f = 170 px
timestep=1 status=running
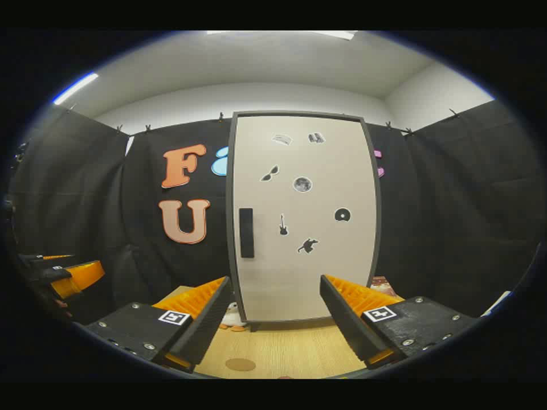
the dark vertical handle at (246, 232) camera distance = 38.5 cm
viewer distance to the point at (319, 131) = 39.7 cm
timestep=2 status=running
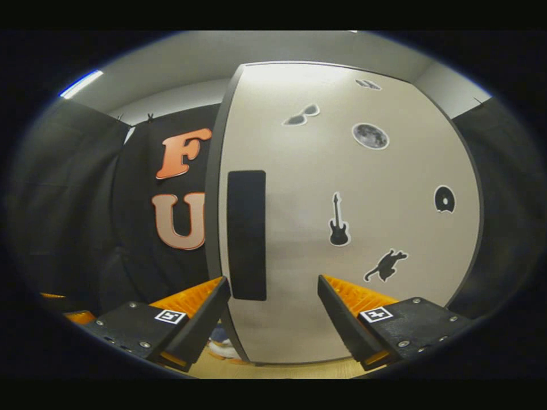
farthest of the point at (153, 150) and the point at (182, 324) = the point at (153, 150)
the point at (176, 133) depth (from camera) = 68.5 cm
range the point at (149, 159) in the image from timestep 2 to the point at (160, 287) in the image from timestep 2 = 68.8 cm
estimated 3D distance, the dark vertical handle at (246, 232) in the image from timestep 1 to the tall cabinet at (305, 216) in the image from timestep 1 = 14.1 cm
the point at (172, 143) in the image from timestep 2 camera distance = 67.8 cm
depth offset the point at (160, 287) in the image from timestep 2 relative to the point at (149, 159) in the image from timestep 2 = -11.9 cm
